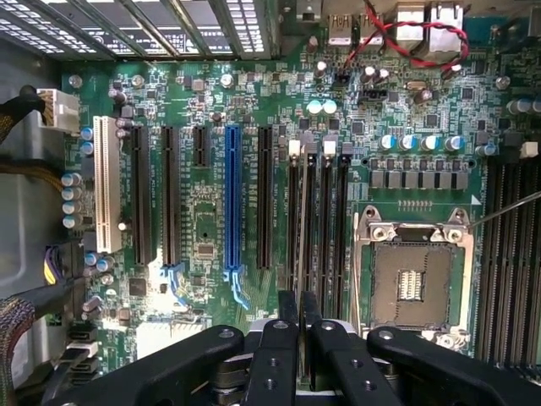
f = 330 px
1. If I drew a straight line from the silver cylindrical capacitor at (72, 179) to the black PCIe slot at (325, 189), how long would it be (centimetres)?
distance from the silver cylindrical capacitor at (72, 179) to the black PCIe slot at (325, 189) is roughly 16 cm
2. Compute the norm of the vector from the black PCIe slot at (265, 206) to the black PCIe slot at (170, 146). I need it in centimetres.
distance from the black PCIe slot at (265, 206) to the black PCIe slot at (170, 146) is roughly 7 cm
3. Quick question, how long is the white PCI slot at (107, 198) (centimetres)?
At full length, the white PCI slot at (107, 198) measures close to 8 cm.
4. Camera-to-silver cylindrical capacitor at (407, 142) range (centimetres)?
The scene depth at the silver cylindrical capacitor at (407, 142) is 20 cm.
